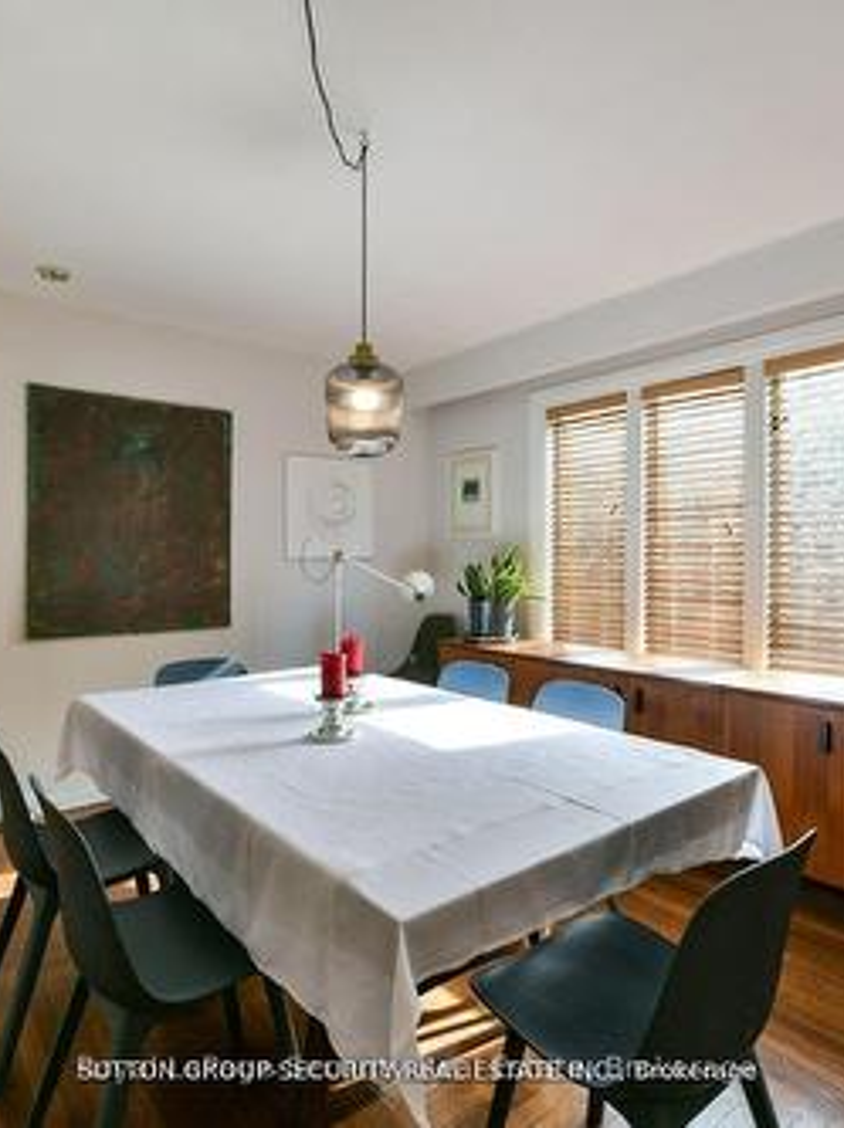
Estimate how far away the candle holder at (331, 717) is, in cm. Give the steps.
Edge pixels: (331, 697), (331, 744)
Physical size ≈ 13.7 cm
Apparent size = 744 - 697 = 47 px
Focal length ≈ 700 px
Distance from the camera = focal length * physical size / apparent size = 700 * 13.7 / 47 = 204.0 cm
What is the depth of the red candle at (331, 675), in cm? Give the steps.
Edge pixels: (332, 651), (332, 700)
Physical size ≈ 14.4 cm
Apparent size = 700 - 651 = 49 px
Distance from the camera = focal length * physical size / apparent size = 700 * 14.4 / 49 = 205.7 cm
